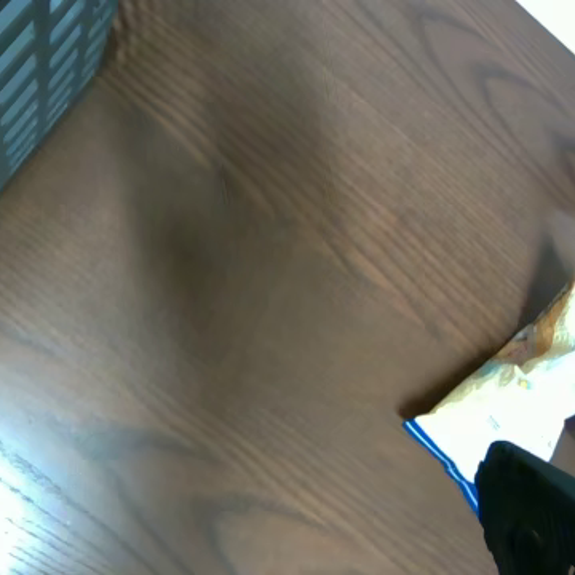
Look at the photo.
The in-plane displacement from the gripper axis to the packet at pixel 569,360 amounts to 10.4 inches to the right and 5.9 inches down.
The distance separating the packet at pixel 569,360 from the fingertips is 15.7 inches.
